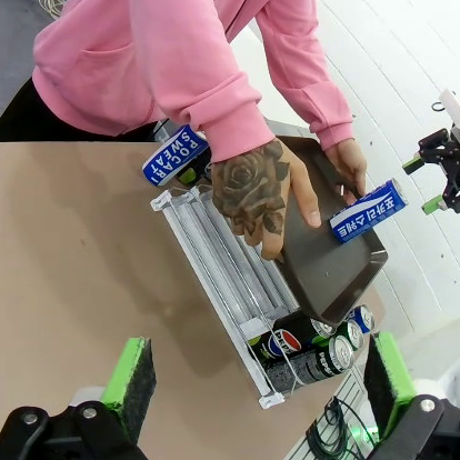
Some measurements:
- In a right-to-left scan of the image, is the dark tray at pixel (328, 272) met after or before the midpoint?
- Before
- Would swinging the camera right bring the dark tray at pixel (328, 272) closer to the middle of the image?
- Yes
